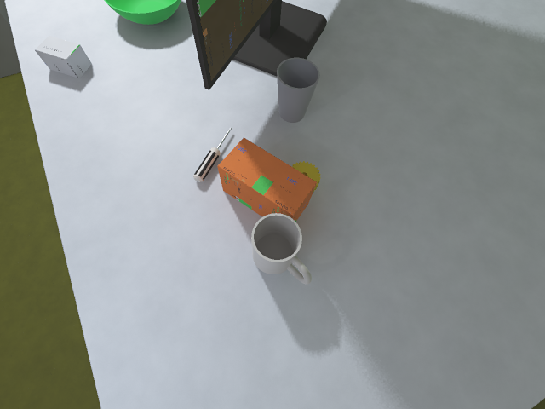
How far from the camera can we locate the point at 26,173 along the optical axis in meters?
1.191

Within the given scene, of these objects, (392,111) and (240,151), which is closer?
(240,151)

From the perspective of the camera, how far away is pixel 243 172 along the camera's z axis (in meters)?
0.405

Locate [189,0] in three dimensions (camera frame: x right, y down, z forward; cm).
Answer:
(-9.5, -23.4, 32.8)

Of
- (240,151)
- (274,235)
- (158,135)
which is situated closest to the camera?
(240,151)

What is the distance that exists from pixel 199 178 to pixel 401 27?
1.971 feet

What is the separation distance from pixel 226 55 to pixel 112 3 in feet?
1.193

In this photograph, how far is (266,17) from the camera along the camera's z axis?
22.87 inches

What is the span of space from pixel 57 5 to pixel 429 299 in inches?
37.50

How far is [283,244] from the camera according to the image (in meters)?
0.444

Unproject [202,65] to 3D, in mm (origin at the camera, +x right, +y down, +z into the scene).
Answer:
(-100, -199, 409)

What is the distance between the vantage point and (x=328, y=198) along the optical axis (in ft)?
1.591

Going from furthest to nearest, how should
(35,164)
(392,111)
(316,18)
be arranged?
(35,164) > (316,18) > (392,111)

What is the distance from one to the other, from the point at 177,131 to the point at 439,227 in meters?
0.484

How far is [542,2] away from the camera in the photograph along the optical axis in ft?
2.448

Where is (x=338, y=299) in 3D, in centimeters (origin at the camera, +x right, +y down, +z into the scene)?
(9.7, 13.9, 42.0)

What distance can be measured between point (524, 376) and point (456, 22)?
29.35 inches

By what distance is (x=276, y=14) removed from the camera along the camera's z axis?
1.964ft

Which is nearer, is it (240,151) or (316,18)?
(240,151)

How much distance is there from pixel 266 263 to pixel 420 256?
0.254 m

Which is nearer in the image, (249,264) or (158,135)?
(249,264)

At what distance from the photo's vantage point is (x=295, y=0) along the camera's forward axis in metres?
0.696

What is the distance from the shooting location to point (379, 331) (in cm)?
40.5
